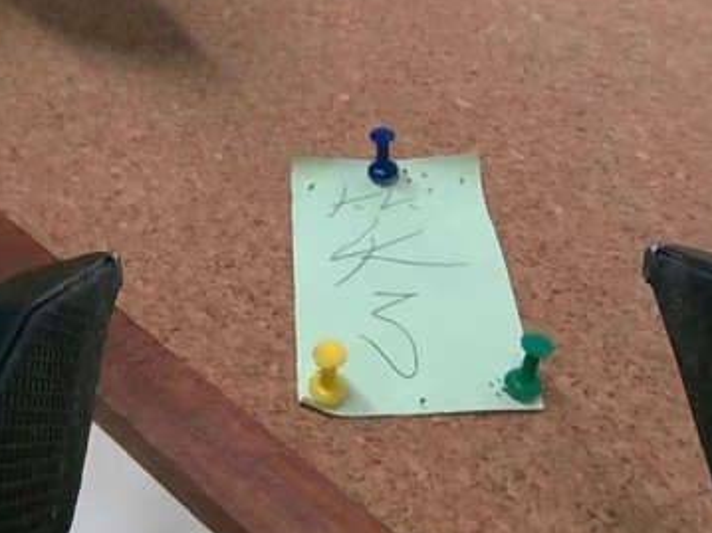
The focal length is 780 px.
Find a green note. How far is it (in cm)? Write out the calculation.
Location: (403, 282)
Edges: (296, 288), (508, 283)
Size in pixels = √((508 − 296)² + (288 − 283)²) = 212 px
Real size ≈ 5.0 cm
Depth = focal length × real size ÷ size in pixels = 780 × 5.0 ÷ 212 = 18.4 cm
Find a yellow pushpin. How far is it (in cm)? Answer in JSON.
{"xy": [328, 391], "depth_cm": 15.7}
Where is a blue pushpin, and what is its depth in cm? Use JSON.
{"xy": [381, 169], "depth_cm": 20.8}
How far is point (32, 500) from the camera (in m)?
0.070
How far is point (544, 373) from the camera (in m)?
0.167
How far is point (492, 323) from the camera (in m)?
0.175
